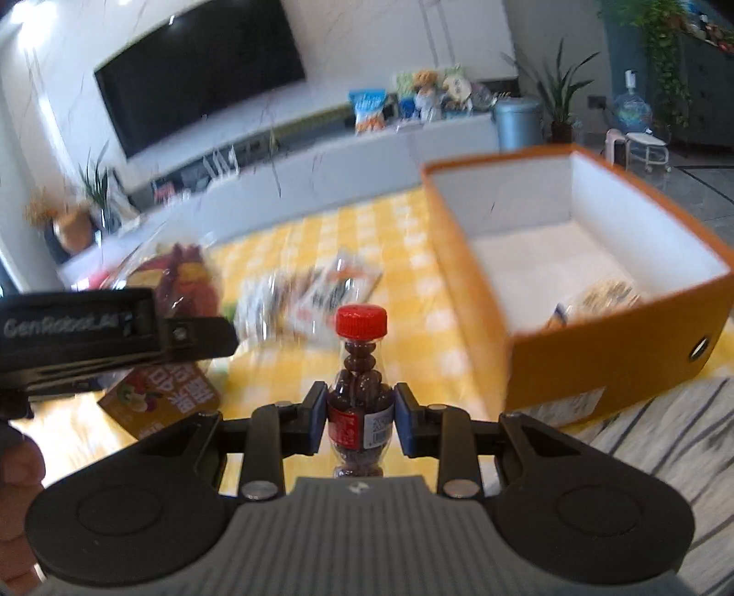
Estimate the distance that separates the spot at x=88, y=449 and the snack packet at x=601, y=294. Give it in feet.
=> 2.0 ft
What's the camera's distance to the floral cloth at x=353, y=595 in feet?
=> no floral cloth visible
